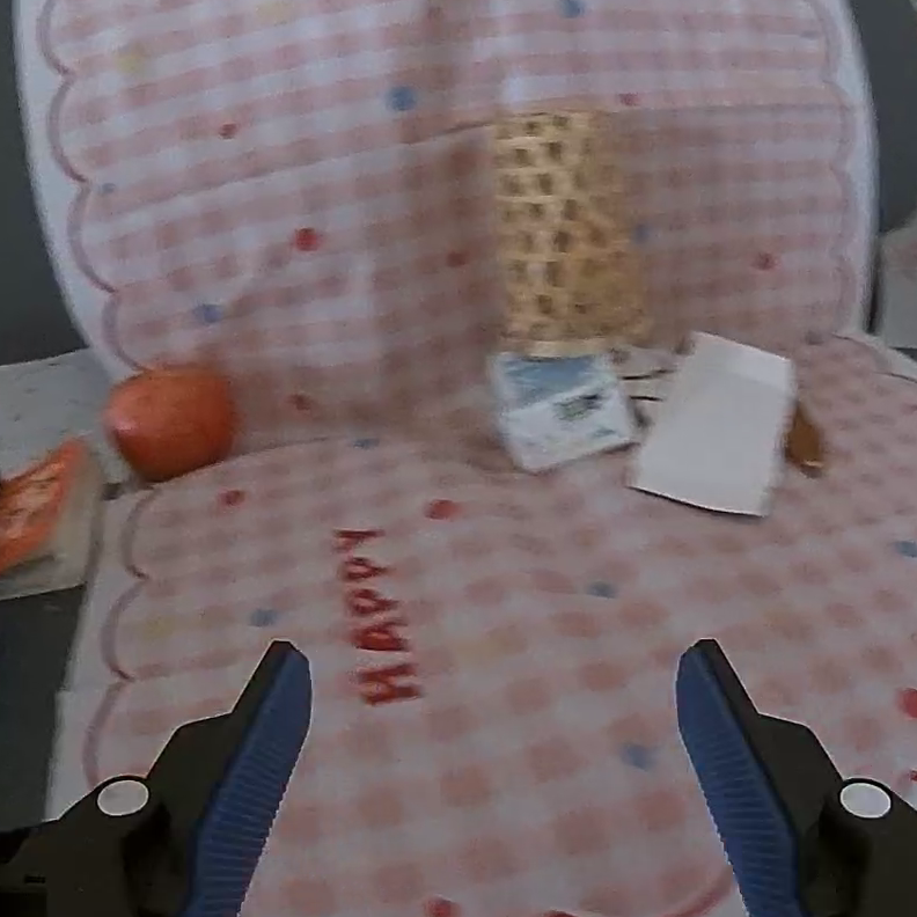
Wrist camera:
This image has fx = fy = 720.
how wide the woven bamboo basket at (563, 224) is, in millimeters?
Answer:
73
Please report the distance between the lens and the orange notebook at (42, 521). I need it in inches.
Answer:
12.9
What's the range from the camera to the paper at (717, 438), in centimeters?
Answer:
39.1
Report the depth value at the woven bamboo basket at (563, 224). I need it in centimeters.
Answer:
36.3
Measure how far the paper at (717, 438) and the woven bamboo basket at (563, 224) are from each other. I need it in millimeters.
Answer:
147
